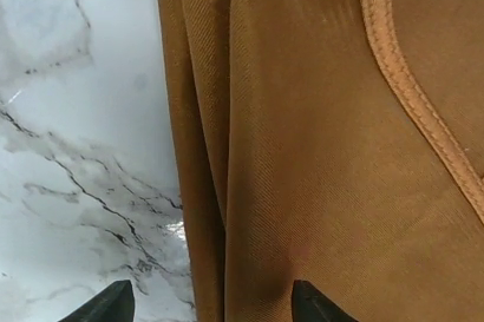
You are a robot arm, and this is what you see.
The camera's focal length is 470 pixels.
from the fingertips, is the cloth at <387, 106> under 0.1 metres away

yep

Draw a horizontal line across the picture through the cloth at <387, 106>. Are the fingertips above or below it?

below

